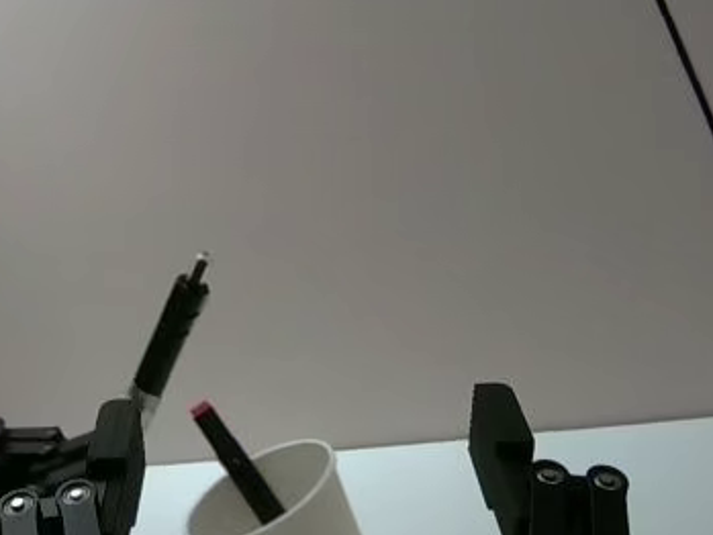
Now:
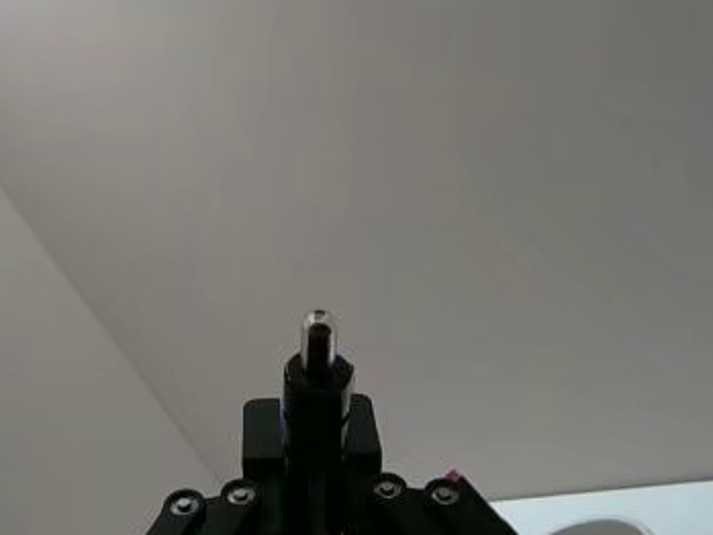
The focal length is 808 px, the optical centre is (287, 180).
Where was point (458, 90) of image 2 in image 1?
[255, 119]
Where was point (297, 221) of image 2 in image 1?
[100, 199]
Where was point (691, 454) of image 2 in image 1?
[376, 421]
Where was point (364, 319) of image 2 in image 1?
[143, 291]
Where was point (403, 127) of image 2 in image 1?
[207, 138]
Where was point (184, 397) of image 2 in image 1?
out of view
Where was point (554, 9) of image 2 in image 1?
[335, 75]
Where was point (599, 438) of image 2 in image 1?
[313, 405]
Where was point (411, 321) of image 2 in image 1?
hidden
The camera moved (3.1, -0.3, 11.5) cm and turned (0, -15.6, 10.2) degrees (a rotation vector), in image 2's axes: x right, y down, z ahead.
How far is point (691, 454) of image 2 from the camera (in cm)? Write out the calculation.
Same point in image 1: (376, 421)
Lens distortion: small
Corrected for the turn = (376, 421) rotated by (0, 15.6, -10.2) degrees = (657, 398)
Disparity in y = 398 - 454 = -56 px
Pixels from centre = 398 - 180 = 218 px
Depth = (focal length × move down - pixels from centre × move ahead) / disparity = (808 × (-0.3) - 218 × 11.5) / (-56) = (-242.4 - 2507) / (-56) = -2749.4 / (-56) = 49.1 cm
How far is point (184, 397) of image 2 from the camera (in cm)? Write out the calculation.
Same point in image 1: out of view, so can't triangulate
Depth by eye ≈ 93.7 cm
